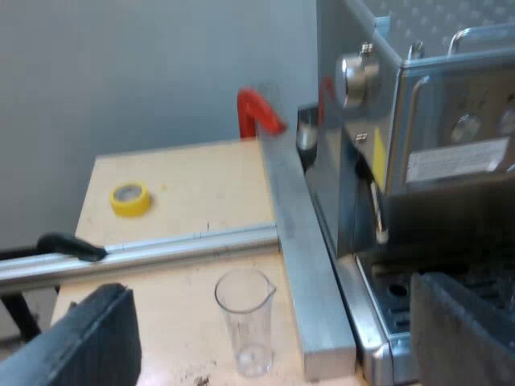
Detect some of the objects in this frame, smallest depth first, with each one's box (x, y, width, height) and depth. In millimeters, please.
silver espresso machine: [306, 0, 209, 386]; 334 mm
aluminum bar: [259, 129, 97, 252]; 475 mm
clear plastic beaker: [215, 269, 61, 108]; 479 mm
yellow tape roll: [109, 183, 41, 33]; 704 mm
red clamp: [237, 88, 49, 50]; 778 mm

